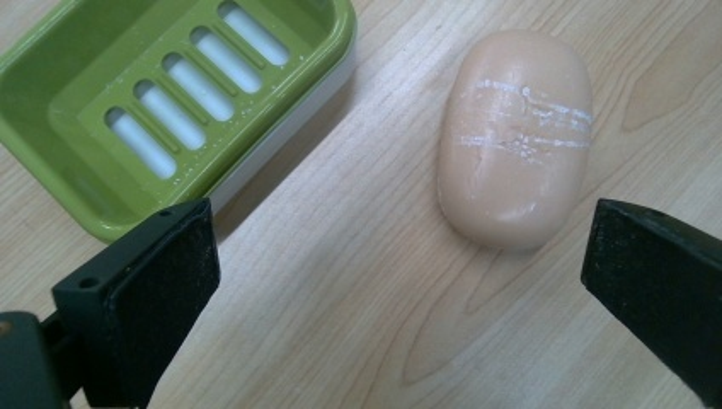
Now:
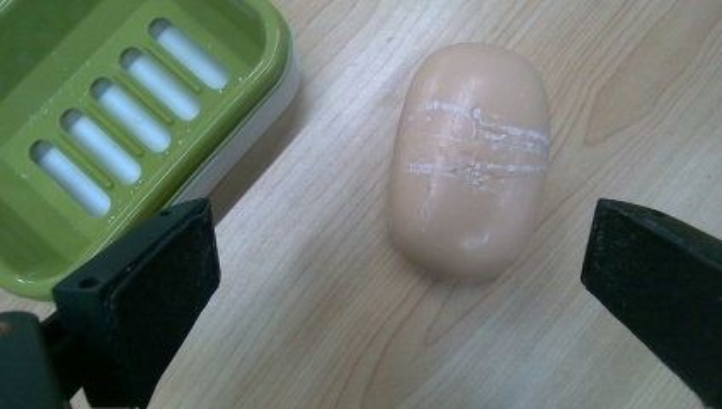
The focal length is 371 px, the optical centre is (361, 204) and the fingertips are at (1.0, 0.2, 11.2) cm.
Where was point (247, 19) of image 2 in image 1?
[313, 3]
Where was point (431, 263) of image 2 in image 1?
[477, 232]
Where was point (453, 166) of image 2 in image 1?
[503, 139]
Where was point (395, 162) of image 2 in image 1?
[446, 137]
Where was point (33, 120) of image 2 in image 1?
[109, 88]
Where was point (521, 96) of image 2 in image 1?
[568, 77]
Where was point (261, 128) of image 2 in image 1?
[318, 104]
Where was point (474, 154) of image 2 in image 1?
[522, 128]
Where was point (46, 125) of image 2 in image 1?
[121, 93]
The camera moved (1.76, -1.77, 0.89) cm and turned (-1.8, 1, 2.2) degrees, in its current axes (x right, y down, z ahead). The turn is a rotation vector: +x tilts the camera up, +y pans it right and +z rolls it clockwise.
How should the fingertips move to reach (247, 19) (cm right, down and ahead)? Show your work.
Same point in image 1: (313, 3)
Lens distortion: small
With the camera's turn undone = (313, 3) rotated by (1.8, -1, -2.2) degrees = (297, -11)
Shift in x = 297 - 247 = 50 px
Pixels from centre = 297 - 361 = -64 px
Depth = (focal length * move right - pixels from centre * move ahead) / shift = (371 * 1.76 - (-64) * 0.89) / 50 = (652.96 - (-56.96)) / 50 = 709.92 / 50 = 14.2 cm
Right of the camera = (x - centre x) * depth / focal length = (247 - 361) * 14.2 / 371 = -4.4 cm
Down from the camera = (y - centre y) * depth / focal length = (19 - 204) * 14.2 / 371 = -7.1 cm
Offset = (right, down, depth) - fingertips = (-4.4, -7.1, 14.2) - (1.0, 0.2, 11.2) = (-5.4, -7.3, 3.0) cm
Between the fingers? no
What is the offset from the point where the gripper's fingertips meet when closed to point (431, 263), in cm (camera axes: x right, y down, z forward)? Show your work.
Same point in image 1: (477, 232)
Lens distortion: small
With the camera's turn undone = (477, 232) rotated by (1.8, -1, -2.2) degrees = (470, 216)
Shift in y = 216 - 263 = -47 px
Pixels from centre = 216 - 204 = 12 px
Depth = (focal length * move down - pixels from centre * move ahead) / shift = (371 * (-1.77) - 12 * 0.89) / (-47) = (-656.67 - 10.68) / (-47) = -667.35 / (-47) = 14.2 cm
Right of the camera = (x - centre x) * depth / focal length = (431 - 361) * 14.2 / 371 = 2.7 cm
Down from the camera = (y - centre y) * depth / focal length = (263 - 204) * 14.2 / 371 = 2.3 cm
Offset = (right, down, depth) - fingertips = (2.7, 2.3, 14.2) - (1.0, 0.2, 11.2) = (1.7, 2.1, 3.0) cm
Between the fingers? no
